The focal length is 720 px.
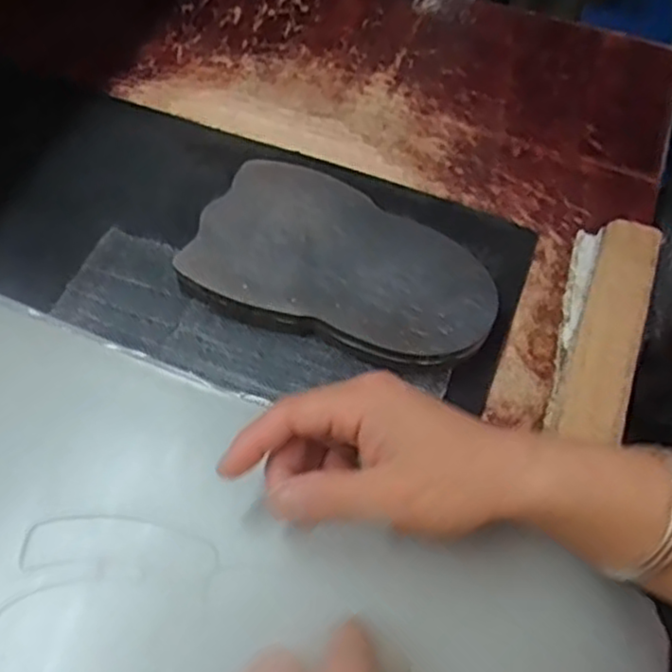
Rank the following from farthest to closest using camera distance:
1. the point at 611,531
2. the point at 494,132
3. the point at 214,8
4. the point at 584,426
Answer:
1. the point at 214,8
2. the point at 494,132
3. the point at 584,426
4. the point at 611,531

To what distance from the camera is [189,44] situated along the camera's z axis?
0.586 m

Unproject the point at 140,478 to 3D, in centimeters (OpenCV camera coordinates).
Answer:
(-9.4, 6.8, 34.5)

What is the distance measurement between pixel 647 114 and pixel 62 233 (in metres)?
0.442

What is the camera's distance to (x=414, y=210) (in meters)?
0.483

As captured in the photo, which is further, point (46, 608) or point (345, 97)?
point (345, 97)

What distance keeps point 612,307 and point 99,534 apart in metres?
0.324

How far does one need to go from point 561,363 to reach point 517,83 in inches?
10.28

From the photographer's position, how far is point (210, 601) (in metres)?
0.319

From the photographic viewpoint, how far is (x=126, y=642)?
1.017 feet

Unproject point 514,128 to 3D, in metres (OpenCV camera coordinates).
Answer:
(0.137, -0.160, 0.558)

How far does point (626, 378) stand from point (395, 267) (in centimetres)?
14.8

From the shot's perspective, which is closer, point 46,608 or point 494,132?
point 46,608

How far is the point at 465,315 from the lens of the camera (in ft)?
1.380

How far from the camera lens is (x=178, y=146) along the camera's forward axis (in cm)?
51.9

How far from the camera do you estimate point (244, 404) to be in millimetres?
363

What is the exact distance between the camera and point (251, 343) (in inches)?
17.09

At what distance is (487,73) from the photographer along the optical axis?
0.587m

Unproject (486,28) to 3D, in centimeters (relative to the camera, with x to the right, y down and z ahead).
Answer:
(12.9, -26.4, 62.0)

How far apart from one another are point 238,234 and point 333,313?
8.3cm

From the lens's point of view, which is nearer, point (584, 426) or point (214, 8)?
point (584, 426)

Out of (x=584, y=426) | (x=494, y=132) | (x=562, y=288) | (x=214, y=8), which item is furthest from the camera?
(x=214, y=8)

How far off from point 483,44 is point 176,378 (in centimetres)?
41.0
